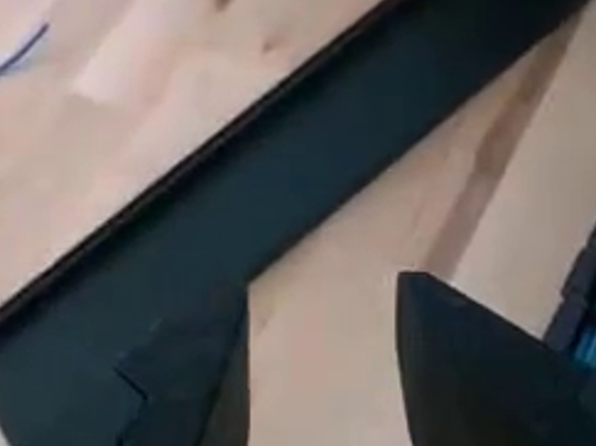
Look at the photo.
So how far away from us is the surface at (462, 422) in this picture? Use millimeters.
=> 82 mm
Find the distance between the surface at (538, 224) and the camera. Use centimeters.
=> 24.0 cm
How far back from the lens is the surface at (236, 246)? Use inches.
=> 10.3 in
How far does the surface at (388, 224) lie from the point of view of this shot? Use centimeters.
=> 25.3 cm
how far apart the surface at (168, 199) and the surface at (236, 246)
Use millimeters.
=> 35 mm
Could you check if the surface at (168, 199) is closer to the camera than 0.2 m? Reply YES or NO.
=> NO
